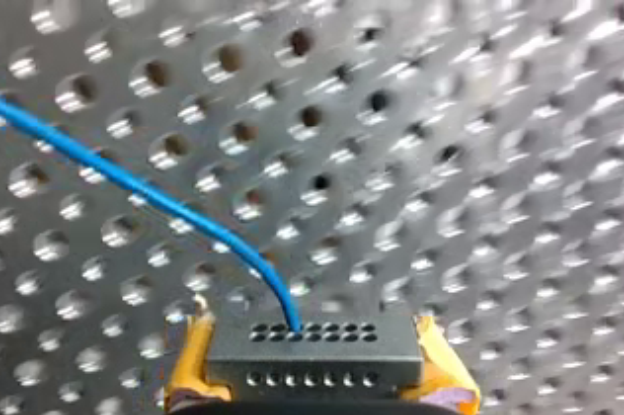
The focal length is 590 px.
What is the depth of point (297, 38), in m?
0.161
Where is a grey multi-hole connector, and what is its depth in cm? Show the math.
Location: (352, 358)
Opposite edges: (207, 359), (418, 350)
Span in pixels = √((418 − 207)² + (359 − 350)²) = 211 px
True span ≈ 4.0 cm
Distance = focal length × true span / span in pixels = 590 × 4.0 / 211 = 11.2 cm
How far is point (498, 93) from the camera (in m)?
0.172
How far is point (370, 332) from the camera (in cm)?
11.8
